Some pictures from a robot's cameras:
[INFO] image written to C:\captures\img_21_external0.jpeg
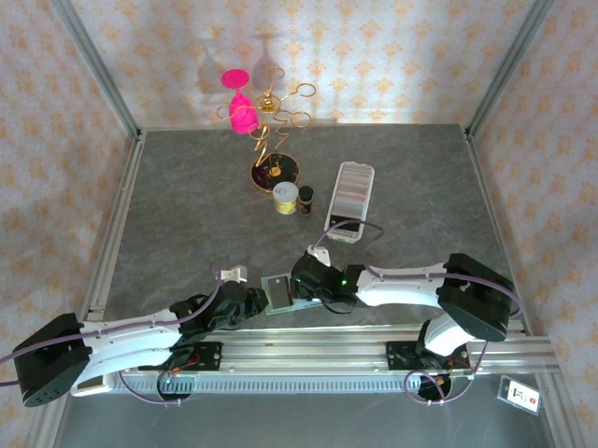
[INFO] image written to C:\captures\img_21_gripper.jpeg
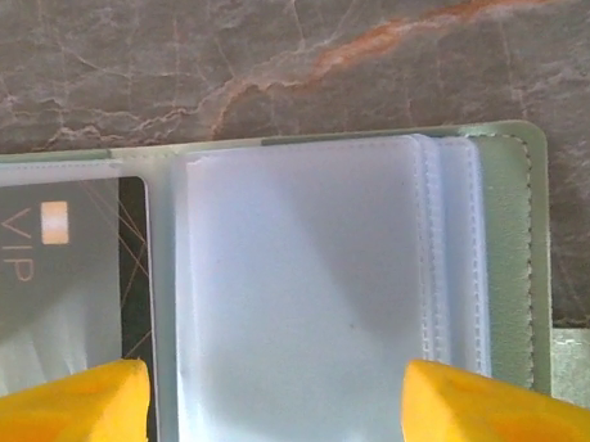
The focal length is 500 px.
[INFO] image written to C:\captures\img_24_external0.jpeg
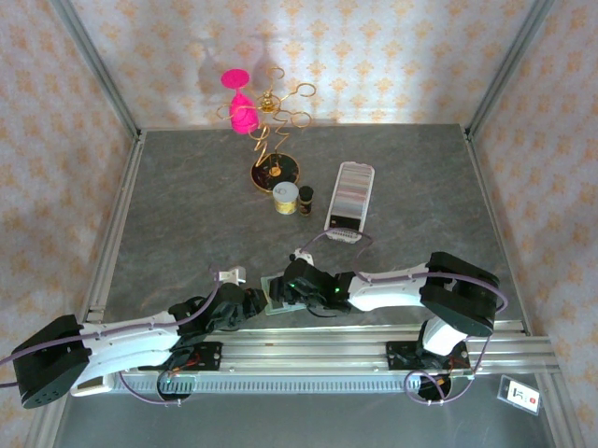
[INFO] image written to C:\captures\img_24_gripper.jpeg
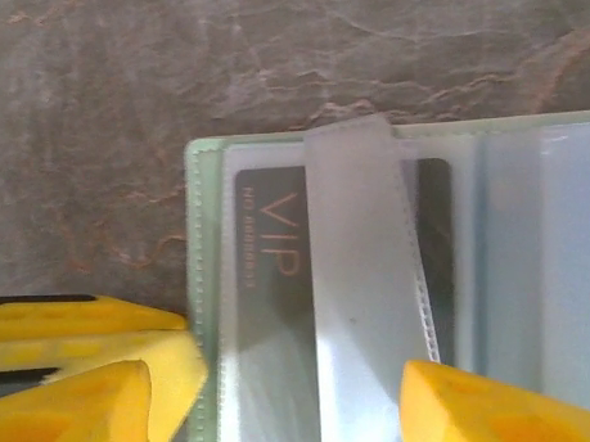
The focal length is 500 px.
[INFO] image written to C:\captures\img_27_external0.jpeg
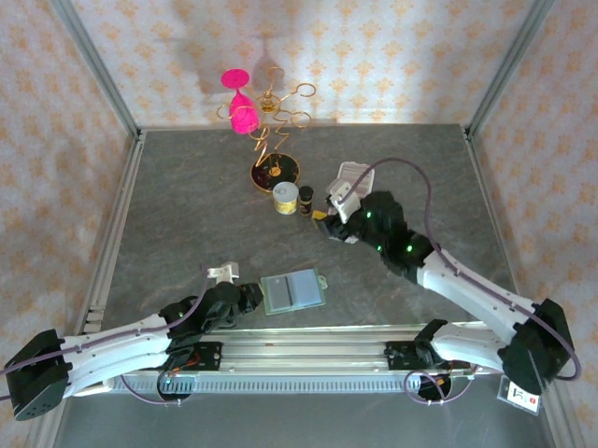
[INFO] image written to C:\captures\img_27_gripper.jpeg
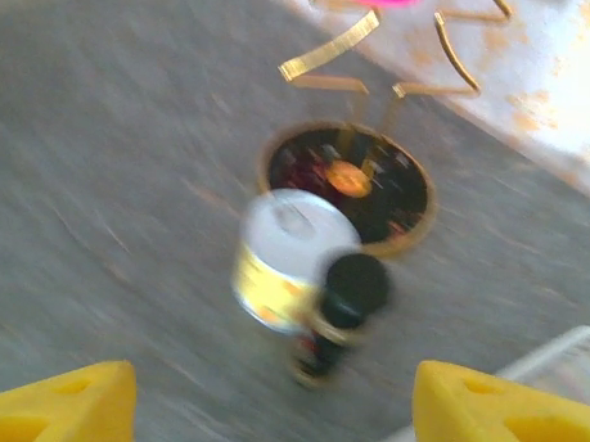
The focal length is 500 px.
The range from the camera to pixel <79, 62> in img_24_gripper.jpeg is one hundred eighty millimetres.
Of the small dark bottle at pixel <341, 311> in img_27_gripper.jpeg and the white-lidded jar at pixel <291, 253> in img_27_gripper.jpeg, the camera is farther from the white-lidded jar.
